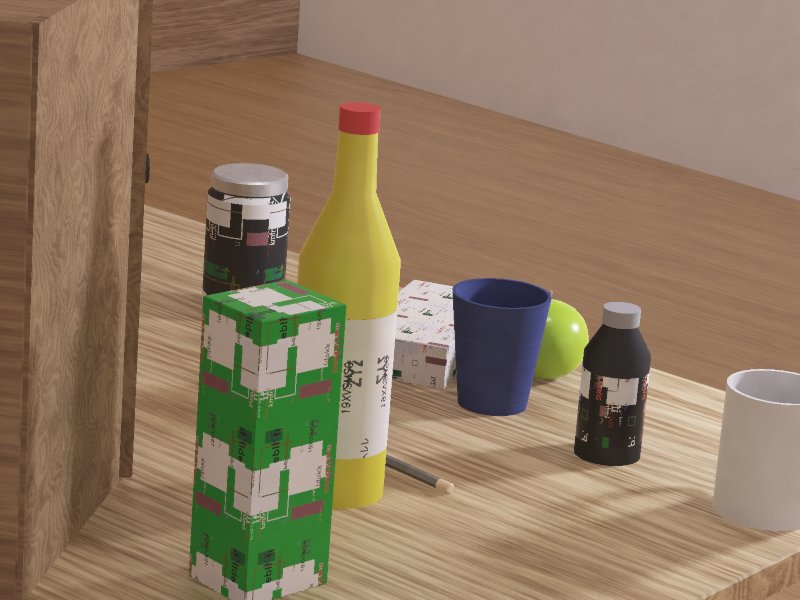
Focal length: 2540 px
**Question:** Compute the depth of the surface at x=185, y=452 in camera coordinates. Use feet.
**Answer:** 6.5 ft

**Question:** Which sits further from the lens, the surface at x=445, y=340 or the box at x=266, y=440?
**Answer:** the surface at x=445, y=340

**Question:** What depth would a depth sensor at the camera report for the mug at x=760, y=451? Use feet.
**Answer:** 6.3 ft

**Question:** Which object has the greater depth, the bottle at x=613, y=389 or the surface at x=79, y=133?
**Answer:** the bottle at x=613, y=389

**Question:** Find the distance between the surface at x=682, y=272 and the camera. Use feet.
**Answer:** 15.3 ft

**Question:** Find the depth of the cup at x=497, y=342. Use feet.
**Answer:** 6.9 ft

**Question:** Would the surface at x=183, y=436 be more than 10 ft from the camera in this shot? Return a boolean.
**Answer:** false

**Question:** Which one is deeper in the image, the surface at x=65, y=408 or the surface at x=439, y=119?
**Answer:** the surface at x=439, y=119

